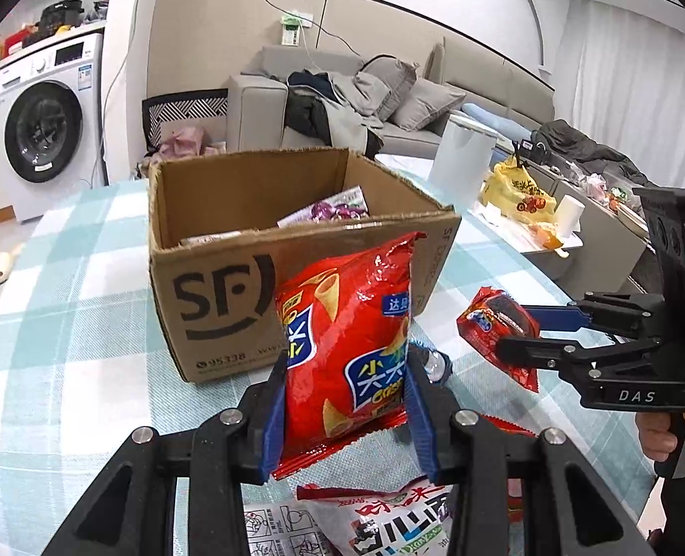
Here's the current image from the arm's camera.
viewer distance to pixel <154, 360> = 18.8 cm
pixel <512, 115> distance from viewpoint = 235.3 cm
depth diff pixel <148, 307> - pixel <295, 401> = 12.9 cm
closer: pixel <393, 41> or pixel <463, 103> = pixel <393, 41>
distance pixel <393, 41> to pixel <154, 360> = 235.3 cm
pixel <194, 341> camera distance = 15.3 cm
